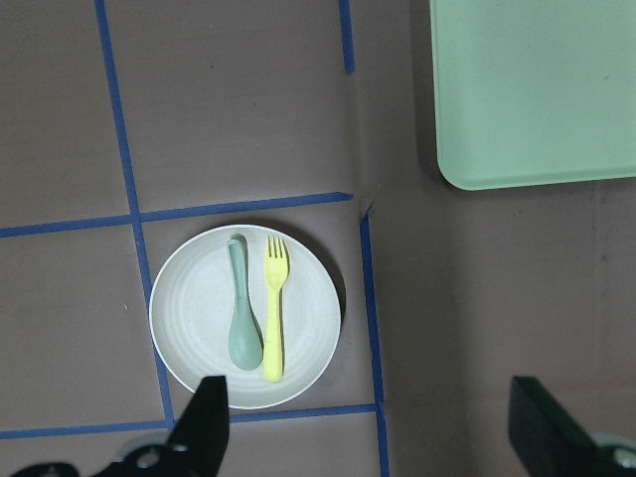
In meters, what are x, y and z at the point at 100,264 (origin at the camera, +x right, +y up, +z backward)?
(-0.244, -0.029, -0.502)

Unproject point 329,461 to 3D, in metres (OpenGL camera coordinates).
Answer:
(0.003, -0.258, -0.536)

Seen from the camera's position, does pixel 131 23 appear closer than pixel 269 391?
Yes

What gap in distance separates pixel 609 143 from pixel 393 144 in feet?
0.707

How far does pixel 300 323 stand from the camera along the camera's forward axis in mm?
509

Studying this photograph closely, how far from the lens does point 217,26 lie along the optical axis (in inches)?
17.81

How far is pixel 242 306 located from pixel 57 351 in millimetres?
222

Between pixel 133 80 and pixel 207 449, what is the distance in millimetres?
443

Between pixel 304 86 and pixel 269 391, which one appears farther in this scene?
pixel 269 391

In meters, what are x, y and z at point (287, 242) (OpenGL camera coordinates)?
(-0.041, -0.005, -0.487)

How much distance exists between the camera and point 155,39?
17.96 inches

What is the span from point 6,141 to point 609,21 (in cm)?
61.3

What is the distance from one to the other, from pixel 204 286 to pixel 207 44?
0.812 ft

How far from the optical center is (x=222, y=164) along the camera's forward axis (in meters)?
0.478

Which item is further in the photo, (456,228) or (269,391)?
(269,391)

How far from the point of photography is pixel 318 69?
457mm

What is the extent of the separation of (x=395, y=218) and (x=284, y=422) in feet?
0.868

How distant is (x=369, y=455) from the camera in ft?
1.746

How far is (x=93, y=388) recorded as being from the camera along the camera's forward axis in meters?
0.527

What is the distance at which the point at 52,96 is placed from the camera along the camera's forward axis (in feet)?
1.538

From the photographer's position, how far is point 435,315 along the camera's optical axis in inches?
19.69
